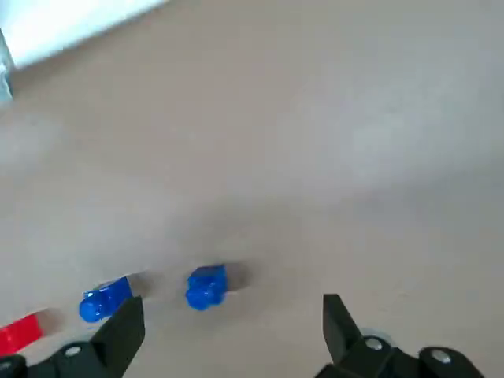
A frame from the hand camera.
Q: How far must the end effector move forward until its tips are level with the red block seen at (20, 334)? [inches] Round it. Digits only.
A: 8
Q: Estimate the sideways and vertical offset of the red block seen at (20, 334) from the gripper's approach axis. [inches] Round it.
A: left: 11 and down: 6
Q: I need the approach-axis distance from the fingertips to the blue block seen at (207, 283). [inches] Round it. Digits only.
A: 6
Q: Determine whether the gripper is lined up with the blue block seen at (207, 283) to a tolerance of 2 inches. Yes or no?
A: No
